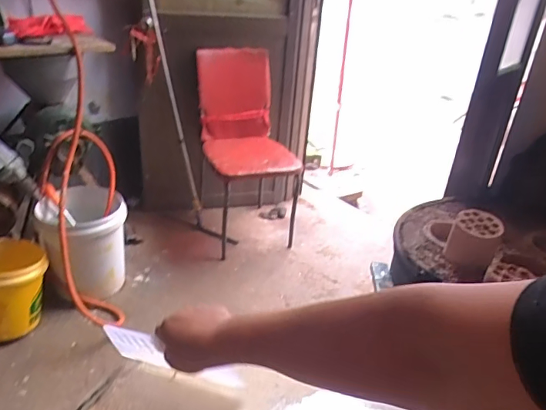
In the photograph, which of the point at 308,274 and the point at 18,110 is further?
the point at 308,274

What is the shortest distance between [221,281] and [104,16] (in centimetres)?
128.7

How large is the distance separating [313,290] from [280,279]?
6.18 inches

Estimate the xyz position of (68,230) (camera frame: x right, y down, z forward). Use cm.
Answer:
(-72.3, 8.8, 159.4)

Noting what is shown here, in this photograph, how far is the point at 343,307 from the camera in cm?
34.9

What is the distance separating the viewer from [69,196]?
1761mm

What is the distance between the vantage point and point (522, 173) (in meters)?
1.23

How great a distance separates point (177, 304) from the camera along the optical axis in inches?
78.67

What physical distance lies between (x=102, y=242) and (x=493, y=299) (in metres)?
1.59

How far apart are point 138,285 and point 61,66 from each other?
0.93 m

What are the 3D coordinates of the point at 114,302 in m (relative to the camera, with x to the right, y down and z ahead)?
(-0.630, 0.387, 1.794)

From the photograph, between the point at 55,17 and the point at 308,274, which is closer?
the point at 55,17

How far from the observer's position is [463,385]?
30.3cm

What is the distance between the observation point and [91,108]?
216.3cm

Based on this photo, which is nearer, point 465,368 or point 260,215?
point 465,368

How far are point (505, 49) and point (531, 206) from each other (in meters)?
0.42

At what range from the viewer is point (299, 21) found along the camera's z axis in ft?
8.81

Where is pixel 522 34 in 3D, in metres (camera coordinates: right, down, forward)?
(0.695, -0.475, 1.260)

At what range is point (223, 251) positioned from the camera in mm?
2185

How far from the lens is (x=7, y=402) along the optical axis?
1373mm

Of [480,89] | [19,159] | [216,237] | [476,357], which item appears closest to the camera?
[476,357]

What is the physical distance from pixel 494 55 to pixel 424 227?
480 millimetres

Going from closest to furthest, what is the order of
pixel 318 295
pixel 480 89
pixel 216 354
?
1. pixel 216 354
2. pixel 480 89
3. pixel 318 295
